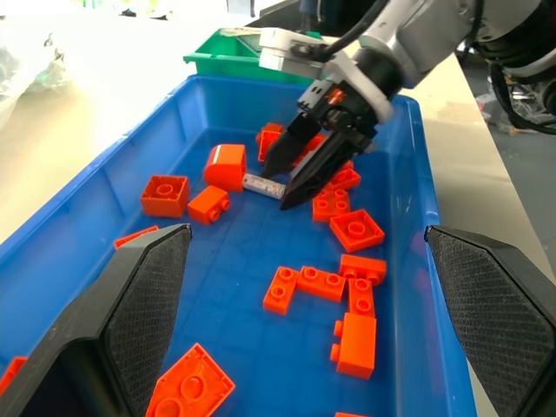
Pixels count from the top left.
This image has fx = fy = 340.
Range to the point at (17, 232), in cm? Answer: 18.4 centimetres
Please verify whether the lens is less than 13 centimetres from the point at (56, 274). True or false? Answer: false
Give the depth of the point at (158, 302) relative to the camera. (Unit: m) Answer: 0.077 metres
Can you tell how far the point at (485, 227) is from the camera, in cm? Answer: 28.9 centimetres
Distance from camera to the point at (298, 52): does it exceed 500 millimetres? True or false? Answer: false
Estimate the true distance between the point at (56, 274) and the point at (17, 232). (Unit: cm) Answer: 3.5 centimetres
